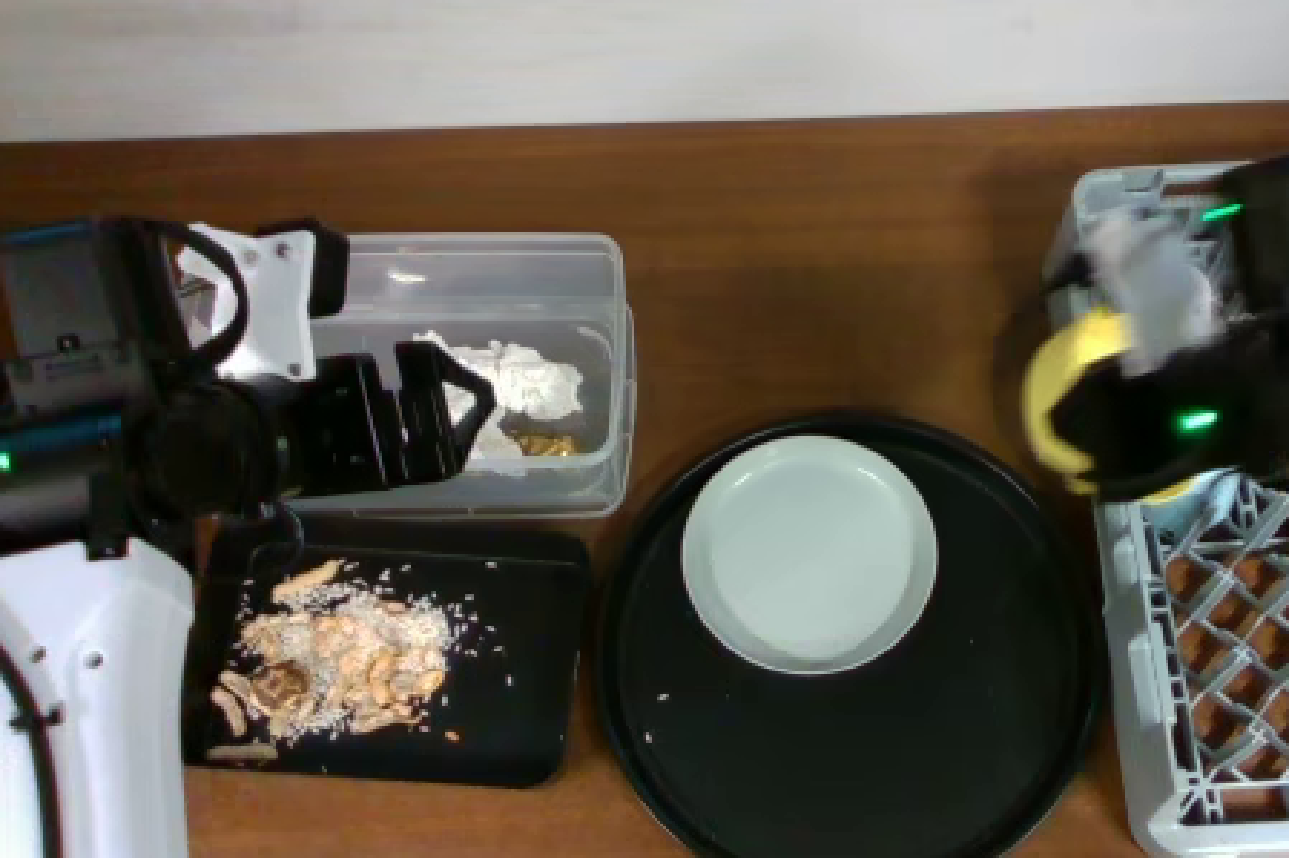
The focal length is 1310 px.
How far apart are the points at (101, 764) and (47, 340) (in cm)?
18.0
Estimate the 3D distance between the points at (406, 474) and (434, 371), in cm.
5.2
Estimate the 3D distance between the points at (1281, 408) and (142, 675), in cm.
42.6
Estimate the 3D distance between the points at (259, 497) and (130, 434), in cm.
13.0
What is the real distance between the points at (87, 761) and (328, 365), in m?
0.241
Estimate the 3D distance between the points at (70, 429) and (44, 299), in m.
0.076
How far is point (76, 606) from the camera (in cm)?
43.2
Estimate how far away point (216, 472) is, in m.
0.515
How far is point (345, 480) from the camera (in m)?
0.617
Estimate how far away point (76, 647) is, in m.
0.428
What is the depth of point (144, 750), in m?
0.433
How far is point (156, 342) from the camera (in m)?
0.527
